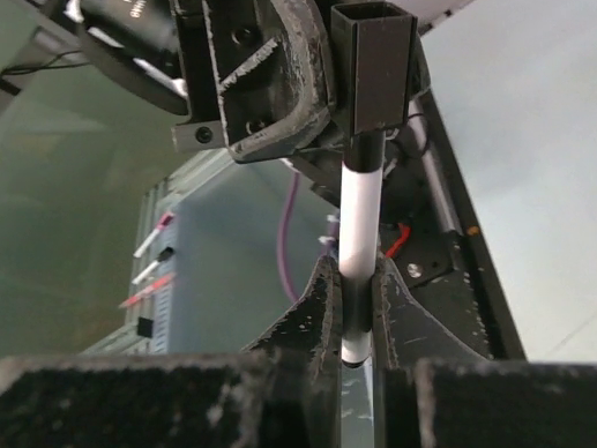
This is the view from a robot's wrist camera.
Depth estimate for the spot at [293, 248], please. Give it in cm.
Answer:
63.7 cm
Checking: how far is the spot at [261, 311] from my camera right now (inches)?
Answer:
24.9 in
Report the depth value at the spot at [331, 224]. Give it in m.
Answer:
0.601 m
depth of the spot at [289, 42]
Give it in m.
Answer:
0.118 m
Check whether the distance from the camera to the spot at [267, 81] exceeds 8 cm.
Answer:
yep
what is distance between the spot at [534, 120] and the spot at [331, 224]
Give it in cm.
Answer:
25.7 cm
